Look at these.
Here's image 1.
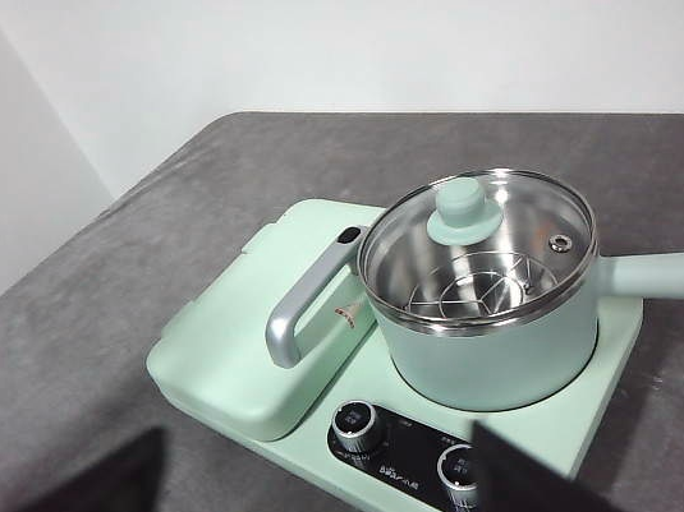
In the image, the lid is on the right.
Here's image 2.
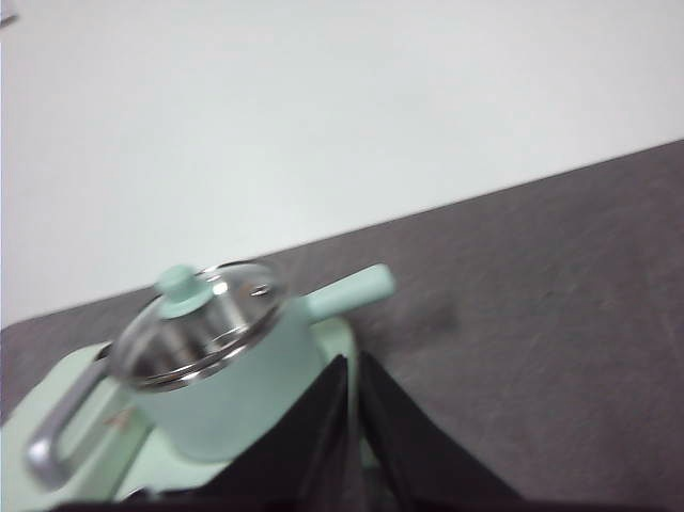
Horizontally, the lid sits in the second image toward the left.
